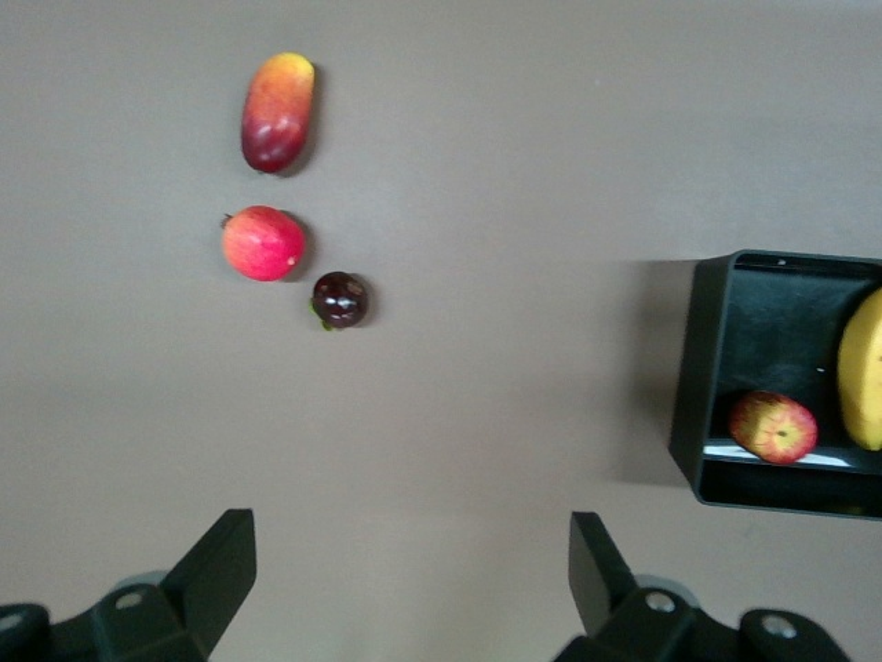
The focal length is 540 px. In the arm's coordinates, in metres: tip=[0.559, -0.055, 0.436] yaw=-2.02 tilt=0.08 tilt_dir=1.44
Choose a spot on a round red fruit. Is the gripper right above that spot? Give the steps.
Round red fruit: pixel (263, 244)
Spot straight below the gripper: (467, 347)
Gap right in the picture: about -0.201 m
Gap up in the picture: about 0.114 m
Picture right, in the arm's axes = (cos(yaw), sin(yaw)) = (cos(-2.02), sin(-2.02)) = (-0.434, -0.901)
Picture up, in the arm's axes = (-sin(yaw), cos(yaw)) = (0.901, -0.434)
Move = gap right * picture right + gap up * picture up = -0.201 * (-0.434, -0.901) + 0.114 * (0.901, -0.434) = (0.190, 0.132) m
Goal = tip + move = (0.559, -0.055) + (0.190, 0.132) = (0.749, 0.077) m
Length of the move = sqrt(0.190^2 + 0.132^2) = 0.231 m
Lined up (within 0.02 m)? 0.231 >= 0.02, so no
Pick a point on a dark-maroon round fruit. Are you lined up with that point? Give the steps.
Dark-maroon round fruit: pixel (339, 299)
Spot straight below the gripper: (467, 347)
Gap right in the picture: about -0.129 m
Gap up in the picture: about 0.058 m
Picture right, in the arm's axes = (cos(yaw), sin(yaw)) = (cos(-2.02), sin(-2.02)) = (-0.434, -0.901)
Picture up, in the arm's axes = (-sin(yaw), cos(yaw)) = (0.901, -0.434)
Move = gap right * picture right + gap up * picture up = -0.129 * (-0.434, -0.901) + 0.058 * (0.901, -0.434) = (0.108, 0.091) m
Goal = tip + move = (0.559, -0.055) + (0.108, 0.091) = (0.667, 0.036) m
Length of the move = sqrt(0.108^2 + 0.091^2) = 0.141 m
Lined up (within 0.02 m)? 0.141 >= 0.02, so no
